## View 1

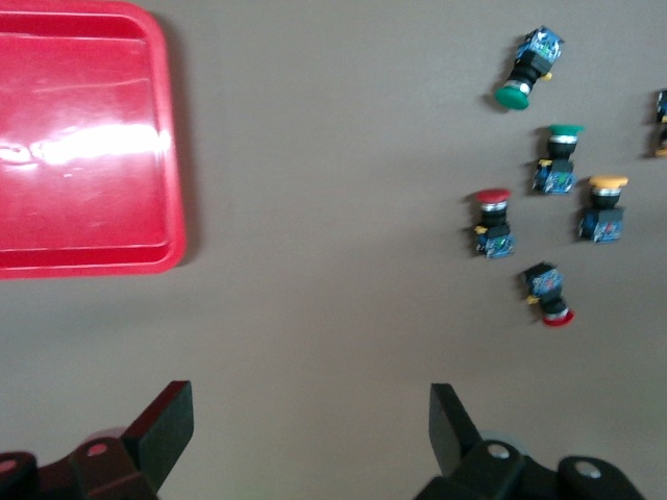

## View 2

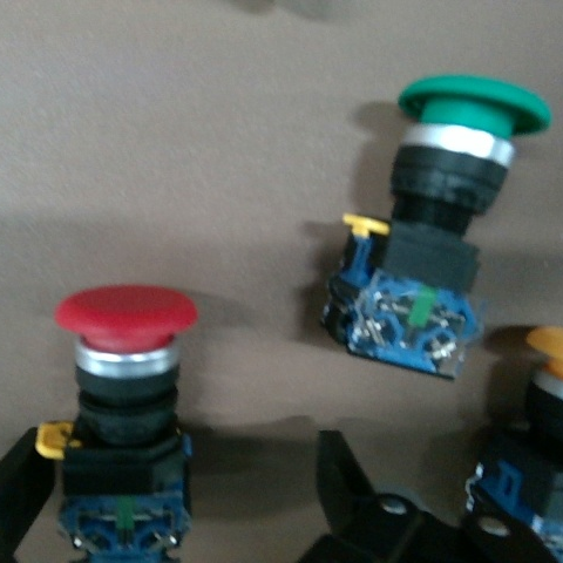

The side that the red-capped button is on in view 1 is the right.
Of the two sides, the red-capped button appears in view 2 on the left.
